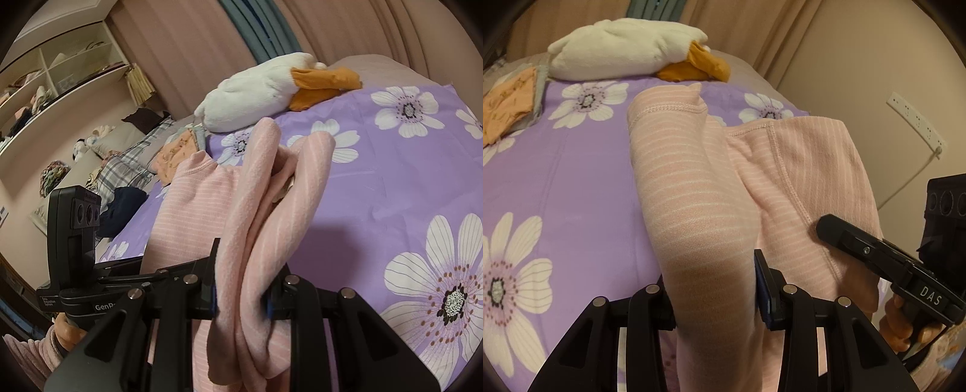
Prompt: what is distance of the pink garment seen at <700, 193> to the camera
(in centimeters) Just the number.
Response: 7.9

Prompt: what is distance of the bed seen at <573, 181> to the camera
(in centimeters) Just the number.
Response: 23.2

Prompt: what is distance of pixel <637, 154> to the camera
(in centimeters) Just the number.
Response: 8.4

